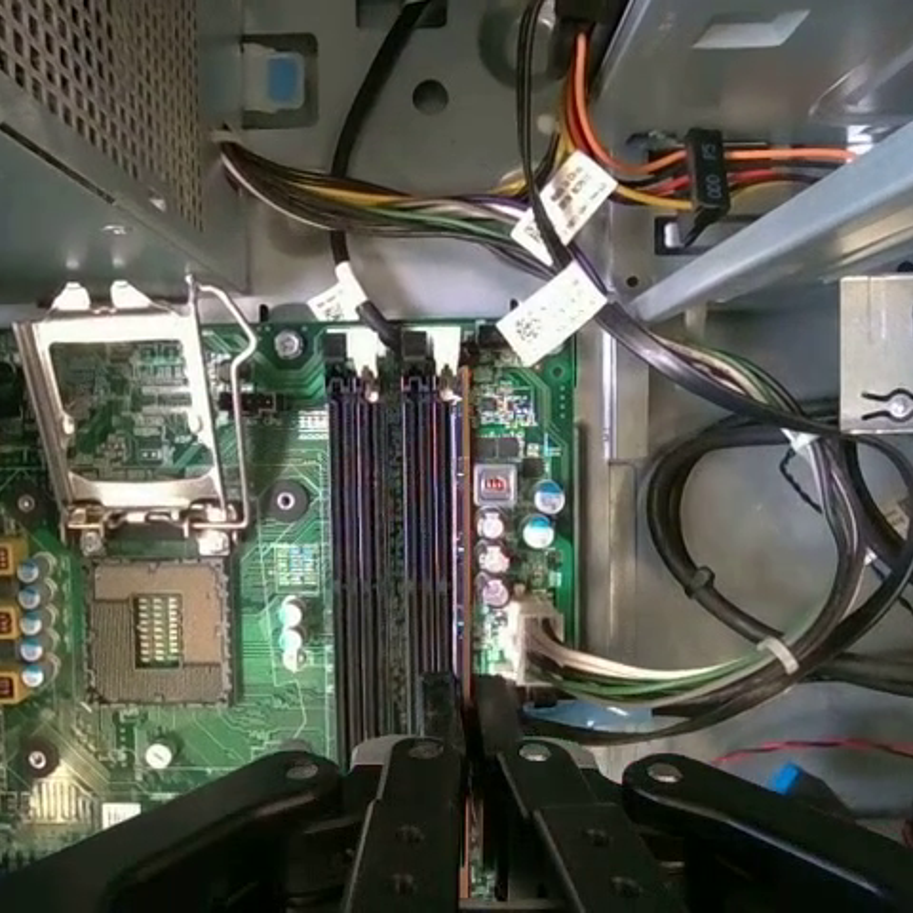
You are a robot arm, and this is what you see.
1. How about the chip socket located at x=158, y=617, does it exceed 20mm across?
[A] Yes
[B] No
[A]
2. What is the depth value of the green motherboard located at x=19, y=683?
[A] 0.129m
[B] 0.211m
[B]
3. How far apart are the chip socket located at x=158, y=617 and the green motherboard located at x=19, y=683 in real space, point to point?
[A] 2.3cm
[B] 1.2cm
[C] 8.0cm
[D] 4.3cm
[D]
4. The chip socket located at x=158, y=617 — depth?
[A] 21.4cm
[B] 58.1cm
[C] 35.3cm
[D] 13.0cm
[A]
